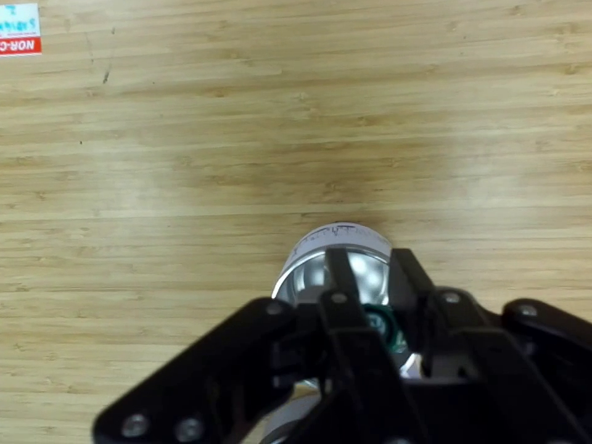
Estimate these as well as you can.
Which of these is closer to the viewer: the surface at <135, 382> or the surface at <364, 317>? the surface at <364, 317>
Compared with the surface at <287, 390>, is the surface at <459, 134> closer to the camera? no
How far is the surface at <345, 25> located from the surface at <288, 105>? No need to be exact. approximately 7 centimetres
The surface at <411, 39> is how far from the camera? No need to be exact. approximately 31 centimetres
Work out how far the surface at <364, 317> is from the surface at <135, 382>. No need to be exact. approximately 31 centimetres
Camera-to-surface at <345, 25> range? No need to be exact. approximately 31 centimetres
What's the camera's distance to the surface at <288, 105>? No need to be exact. approximately 32 centimetres
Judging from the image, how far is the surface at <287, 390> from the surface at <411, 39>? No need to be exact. approximately 26 centimetres
